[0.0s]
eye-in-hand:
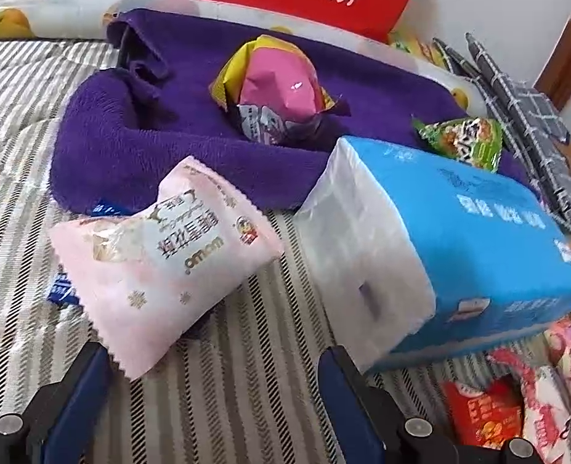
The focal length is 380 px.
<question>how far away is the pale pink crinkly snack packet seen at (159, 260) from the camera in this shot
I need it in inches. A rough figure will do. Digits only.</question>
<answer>4</answer>
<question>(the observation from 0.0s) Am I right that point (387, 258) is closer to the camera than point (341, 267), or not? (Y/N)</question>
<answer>Y</answer>
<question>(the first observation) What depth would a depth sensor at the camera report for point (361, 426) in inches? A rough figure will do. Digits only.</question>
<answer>3</answer>
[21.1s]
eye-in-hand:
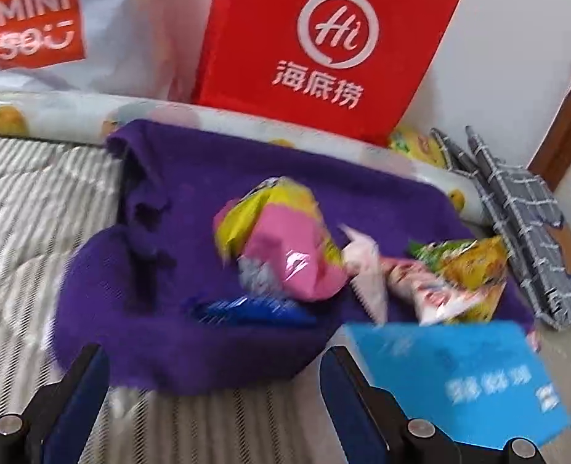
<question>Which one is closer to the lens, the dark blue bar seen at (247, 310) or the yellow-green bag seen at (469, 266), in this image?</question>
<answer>dark blue bar</answer>
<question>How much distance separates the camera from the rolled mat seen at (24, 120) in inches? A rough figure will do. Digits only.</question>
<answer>10</answer>
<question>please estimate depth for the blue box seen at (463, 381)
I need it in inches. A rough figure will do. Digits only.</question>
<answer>6</answer>
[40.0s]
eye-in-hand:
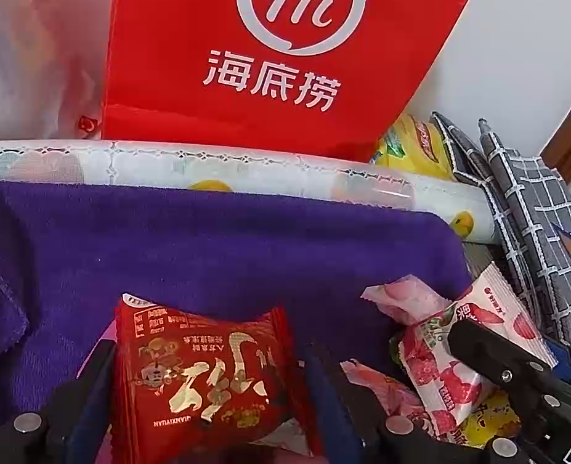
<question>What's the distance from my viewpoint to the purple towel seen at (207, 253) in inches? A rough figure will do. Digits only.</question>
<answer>9</answer>
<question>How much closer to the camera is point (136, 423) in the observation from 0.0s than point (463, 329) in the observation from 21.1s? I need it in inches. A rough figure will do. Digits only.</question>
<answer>3</answer>
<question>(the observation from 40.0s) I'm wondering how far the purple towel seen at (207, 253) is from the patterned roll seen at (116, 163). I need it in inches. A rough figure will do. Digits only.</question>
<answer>3</answer>
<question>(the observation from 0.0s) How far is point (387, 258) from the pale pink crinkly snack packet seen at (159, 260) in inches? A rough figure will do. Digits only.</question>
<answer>3</answer>
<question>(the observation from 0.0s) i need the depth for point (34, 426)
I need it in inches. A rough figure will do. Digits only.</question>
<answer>2</answer>
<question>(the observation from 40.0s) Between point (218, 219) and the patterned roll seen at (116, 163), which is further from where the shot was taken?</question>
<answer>point (218, 219)</answer>
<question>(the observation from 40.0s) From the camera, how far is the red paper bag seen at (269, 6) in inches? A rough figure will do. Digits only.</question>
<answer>8</answer>
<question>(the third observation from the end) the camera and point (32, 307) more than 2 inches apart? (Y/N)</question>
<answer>Y</answer>
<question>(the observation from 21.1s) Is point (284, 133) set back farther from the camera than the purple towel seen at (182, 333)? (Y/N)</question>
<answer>Y</answer>
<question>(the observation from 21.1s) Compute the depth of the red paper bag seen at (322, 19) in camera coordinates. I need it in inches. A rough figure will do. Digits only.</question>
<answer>13</answer>
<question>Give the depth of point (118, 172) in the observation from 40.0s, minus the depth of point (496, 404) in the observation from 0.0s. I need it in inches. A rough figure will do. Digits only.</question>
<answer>3</answer>
